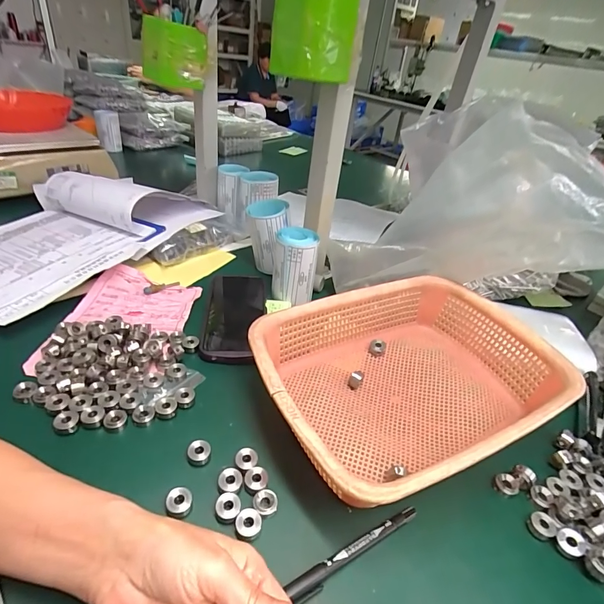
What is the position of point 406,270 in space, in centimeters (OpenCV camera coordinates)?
(14.3, -4.3, 50.7)

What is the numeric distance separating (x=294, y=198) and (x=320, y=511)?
2.467ft

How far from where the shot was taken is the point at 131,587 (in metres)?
0.20

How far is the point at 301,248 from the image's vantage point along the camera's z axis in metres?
0.48

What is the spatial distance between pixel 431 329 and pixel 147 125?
3.322 feet

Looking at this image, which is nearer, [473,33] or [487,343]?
[487,343]

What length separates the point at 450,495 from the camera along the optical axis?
1.078ft

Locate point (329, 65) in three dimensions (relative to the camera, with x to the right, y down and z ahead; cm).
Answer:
(2.8, -23.9, 37.3)

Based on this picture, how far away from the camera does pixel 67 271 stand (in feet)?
1.62

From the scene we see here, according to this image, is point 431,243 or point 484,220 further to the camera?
point 431,243

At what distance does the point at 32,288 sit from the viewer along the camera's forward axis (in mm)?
459

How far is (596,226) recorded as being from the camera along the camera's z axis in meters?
0.33

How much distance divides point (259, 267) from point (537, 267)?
1.250ft

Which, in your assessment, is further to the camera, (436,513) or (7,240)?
(7,240)

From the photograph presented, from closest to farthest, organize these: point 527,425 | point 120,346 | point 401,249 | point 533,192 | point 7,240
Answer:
point 527,425 → point 533,192 → point 120,346 → point 401,249 → point 7,240

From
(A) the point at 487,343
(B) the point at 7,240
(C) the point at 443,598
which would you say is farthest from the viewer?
(B) the point at 7,240

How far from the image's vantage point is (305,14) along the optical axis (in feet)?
1.11

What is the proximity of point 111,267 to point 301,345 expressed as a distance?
29.6 cm

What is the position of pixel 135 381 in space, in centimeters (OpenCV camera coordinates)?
(-17.1, 8.2, 38.0)

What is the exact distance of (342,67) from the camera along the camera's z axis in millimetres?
381

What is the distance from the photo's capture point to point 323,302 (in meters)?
0.42

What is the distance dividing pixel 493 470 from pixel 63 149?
2.861 ft

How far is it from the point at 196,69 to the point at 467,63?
0.42 meters
